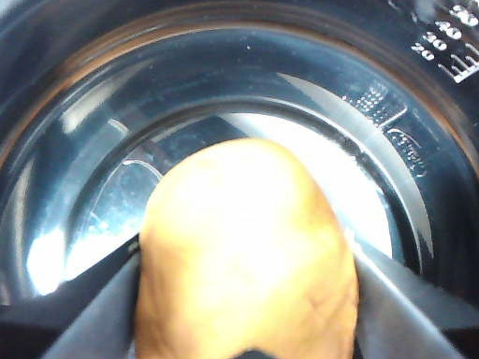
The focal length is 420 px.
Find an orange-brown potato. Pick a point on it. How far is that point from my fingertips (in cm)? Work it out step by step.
Where the fingertips would meet: at (246, 241), depth ≈ 13.4 cm
Orange-brown potato: at (249, 269), depth ≈ 9.1 cm
Forward = object depth - fingertip depth = 9.1 - 13.4 = -4.3 cm
Right of the fingertips ≈ 0.1 cm
Down from the fingertips ≈ -0.2 cm
Total distance = √(forward² + right² + down²) = √((-4.3)² + 0.1² + (-0.2)²) = 4.3 cm
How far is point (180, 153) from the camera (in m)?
0.176
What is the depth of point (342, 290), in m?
0.101
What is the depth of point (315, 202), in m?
0.103
